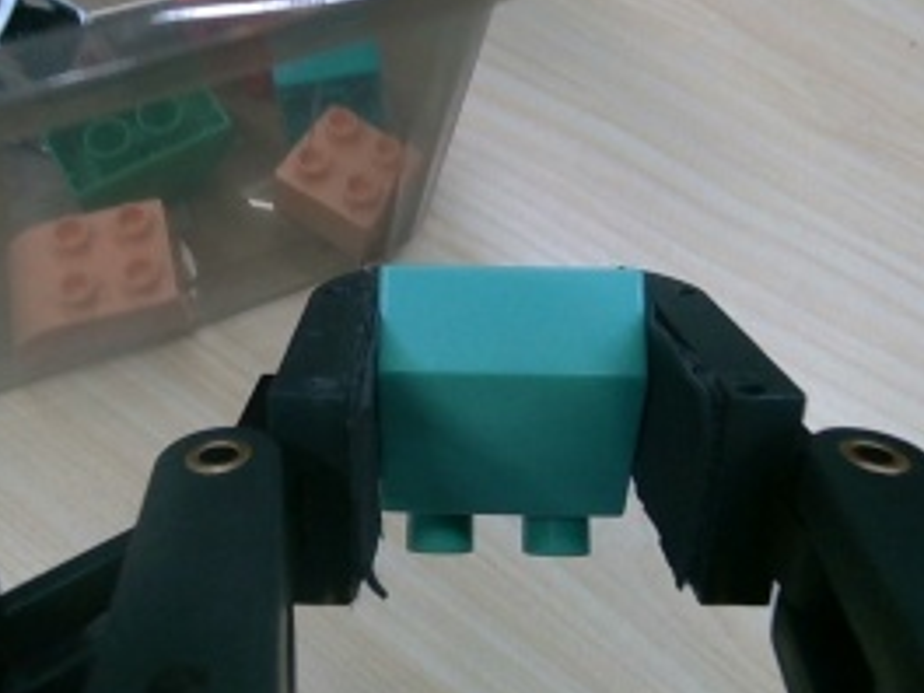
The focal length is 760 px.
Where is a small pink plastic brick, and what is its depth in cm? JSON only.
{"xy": [348, 162], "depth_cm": 17.3}
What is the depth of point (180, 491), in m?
0.064
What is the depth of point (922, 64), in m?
0.292
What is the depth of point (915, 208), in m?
0.261
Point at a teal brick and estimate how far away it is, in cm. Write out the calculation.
Location: (512, 365)
Endpoints: (509, 512), (513, 270)
Apparent size = √((513 − 509)² + (512 − 270)²) = 242 px
Actual size ≈ 3.0 cm
Distance from the camera = focal length × actual size / apparent size = 760 × 3.0 / 242 = 9.4 cm
